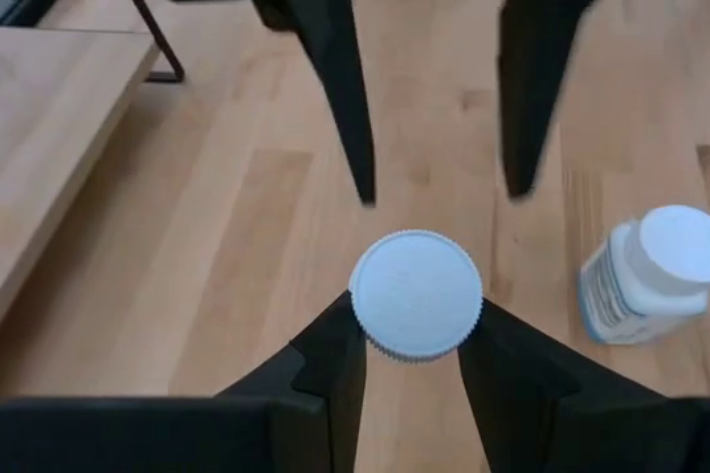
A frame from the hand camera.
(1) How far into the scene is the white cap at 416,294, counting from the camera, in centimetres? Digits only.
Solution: 8.3
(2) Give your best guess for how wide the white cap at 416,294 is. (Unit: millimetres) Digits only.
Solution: 25
